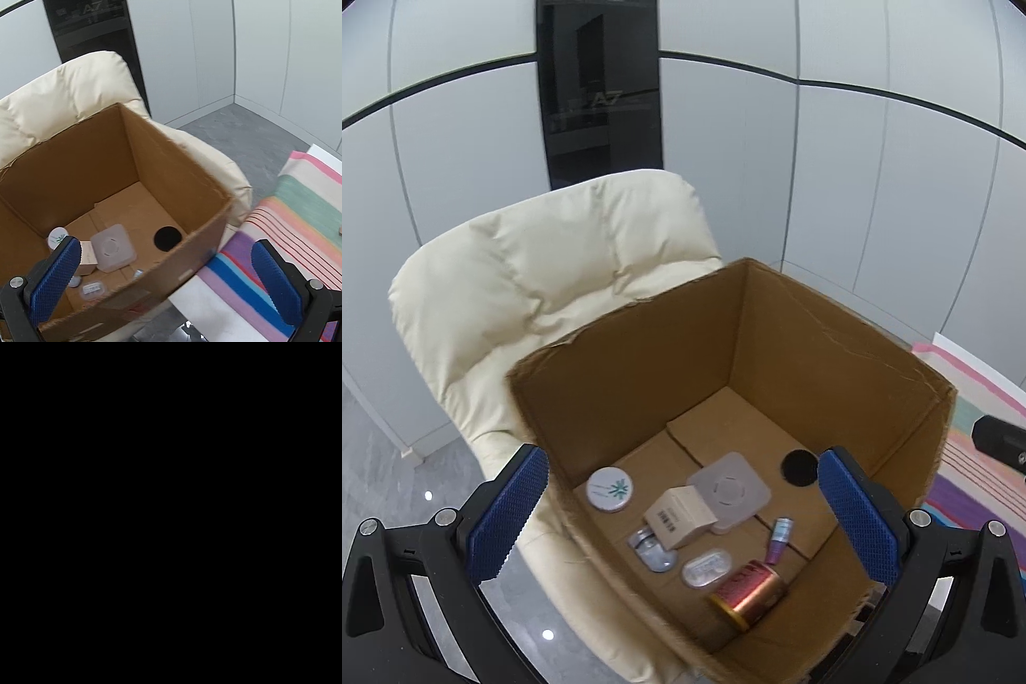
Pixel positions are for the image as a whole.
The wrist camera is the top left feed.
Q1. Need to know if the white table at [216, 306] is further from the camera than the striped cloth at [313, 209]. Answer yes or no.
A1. No

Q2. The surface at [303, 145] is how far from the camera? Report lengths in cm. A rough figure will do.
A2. 113 cm

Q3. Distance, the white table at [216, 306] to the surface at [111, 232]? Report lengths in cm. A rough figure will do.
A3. 24 cm

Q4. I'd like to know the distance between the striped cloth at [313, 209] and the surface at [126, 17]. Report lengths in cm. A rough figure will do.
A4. 104 cm

